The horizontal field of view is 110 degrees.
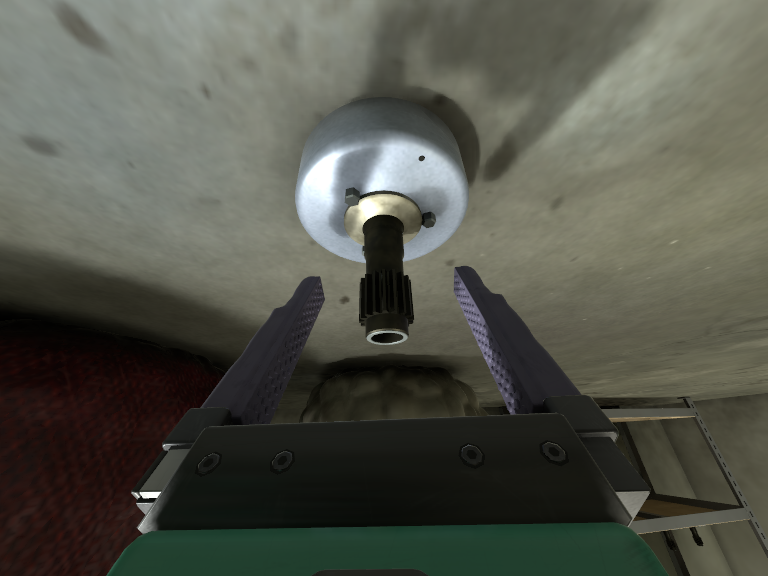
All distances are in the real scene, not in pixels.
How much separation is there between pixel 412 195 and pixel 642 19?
127 mm

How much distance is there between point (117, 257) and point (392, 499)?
1.142 feet

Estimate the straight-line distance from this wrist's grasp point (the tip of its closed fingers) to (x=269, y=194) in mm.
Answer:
117

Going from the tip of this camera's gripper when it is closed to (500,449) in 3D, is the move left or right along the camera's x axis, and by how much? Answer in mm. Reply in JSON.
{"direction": "right", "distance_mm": 20}

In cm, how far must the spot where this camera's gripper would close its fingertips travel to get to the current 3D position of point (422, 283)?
16.5

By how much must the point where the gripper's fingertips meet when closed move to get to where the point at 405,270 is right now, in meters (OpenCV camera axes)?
(0.022, -0.017, 0.133)

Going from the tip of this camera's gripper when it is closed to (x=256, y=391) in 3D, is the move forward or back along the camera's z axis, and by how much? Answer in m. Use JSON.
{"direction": "back", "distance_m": 0.082}

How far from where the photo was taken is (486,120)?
0.161m

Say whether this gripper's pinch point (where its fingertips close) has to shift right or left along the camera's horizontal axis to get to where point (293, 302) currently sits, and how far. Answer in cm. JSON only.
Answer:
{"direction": "left", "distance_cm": 4.8}

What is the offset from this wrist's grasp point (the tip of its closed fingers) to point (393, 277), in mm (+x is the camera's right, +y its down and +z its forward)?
(3, -3, -27)

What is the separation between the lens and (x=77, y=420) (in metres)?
0.323

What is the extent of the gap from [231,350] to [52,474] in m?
0.262

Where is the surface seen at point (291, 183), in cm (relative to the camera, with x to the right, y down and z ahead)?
(-6.7, -7.6, 19.6)

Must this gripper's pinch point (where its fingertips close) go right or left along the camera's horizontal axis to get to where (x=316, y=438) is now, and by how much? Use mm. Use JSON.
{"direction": "left", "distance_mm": 17}

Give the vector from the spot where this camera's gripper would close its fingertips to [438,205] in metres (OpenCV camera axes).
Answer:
(0.032, -0.049, 0.002)

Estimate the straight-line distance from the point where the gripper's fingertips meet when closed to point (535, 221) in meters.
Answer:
0.159

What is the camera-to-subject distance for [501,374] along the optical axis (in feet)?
0.310

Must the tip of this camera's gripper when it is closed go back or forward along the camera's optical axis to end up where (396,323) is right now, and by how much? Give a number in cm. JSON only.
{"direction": "back", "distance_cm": 3.6}

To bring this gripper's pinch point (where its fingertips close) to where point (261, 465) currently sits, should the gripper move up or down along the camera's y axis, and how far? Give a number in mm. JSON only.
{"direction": "down", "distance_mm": 38}

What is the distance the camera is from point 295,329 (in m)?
0.122
